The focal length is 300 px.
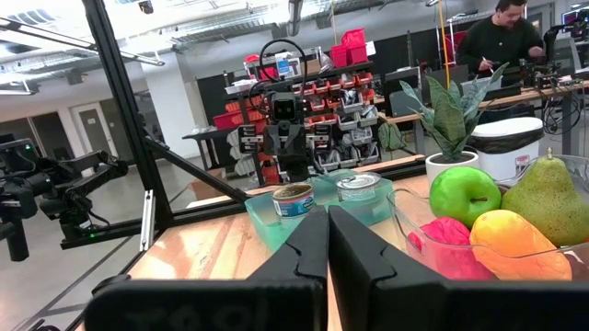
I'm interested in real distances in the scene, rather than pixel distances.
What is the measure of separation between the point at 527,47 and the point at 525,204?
2.808 m

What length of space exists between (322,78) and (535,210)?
6.784ft

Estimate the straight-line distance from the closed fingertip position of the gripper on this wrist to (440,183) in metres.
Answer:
0.303

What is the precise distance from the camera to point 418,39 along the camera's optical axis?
4609 mm

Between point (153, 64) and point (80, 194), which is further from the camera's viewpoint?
point (153, 64)

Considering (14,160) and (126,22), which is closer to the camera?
(14,160)

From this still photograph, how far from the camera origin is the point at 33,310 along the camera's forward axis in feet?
6.986

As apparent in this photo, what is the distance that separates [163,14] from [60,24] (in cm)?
124.3

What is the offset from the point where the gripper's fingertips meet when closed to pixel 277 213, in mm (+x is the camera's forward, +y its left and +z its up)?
(488, 48, -73)

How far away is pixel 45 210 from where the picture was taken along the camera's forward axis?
2.385 ft

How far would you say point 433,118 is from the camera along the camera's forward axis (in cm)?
55.2

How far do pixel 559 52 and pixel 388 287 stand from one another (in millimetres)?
3508

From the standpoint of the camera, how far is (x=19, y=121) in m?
4.593

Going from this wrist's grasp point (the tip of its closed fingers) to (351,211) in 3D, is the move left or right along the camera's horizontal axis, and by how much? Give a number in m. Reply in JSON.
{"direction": "right", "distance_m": 0.087}

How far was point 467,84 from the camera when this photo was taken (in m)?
2.289

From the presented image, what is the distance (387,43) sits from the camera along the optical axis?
4646mm

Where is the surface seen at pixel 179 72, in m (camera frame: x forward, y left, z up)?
(4.848, 1.917, 1.569)

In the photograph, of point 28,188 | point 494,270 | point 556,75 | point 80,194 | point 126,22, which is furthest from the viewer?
point 126,22

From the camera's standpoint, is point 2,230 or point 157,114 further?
point 157,114

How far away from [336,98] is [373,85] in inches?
14.74

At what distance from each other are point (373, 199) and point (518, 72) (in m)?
2.482

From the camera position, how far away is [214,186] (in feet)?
2.452

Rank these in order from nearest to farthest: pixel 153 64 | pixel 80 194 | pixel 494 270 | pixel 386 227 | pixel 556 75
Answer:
1. pixel 494 270
2. pixel 386 227
3. pixel 80 194
4. pixel 556 75
5. pixel 153 64

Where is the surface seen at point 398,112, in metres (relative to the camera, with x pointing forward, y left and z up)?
(2.237, -0.763, 0.418)

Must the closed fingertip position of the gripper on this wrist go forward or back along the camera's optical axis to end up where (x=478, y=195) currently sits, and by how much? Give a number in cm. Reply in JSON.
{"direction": "forward", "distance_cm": 23.7}

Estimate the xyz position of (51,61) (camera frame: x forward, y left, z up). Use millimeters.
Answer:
(4438, 3686, 1610)

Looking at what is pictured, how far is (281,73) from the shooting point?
2.298 meters
